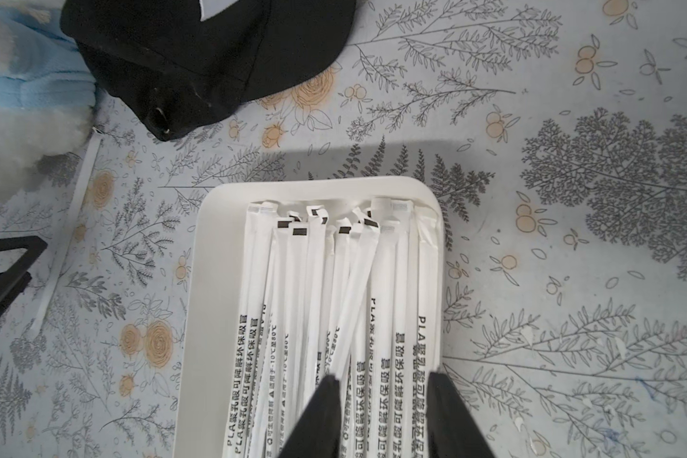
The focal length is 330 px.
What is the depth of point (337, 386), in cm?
8.9
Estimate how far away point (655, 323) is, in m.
0.170
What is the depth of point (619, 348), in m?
0.174
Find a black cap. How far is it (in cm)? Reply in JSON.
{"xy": [210, 9], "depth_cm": 26.8}
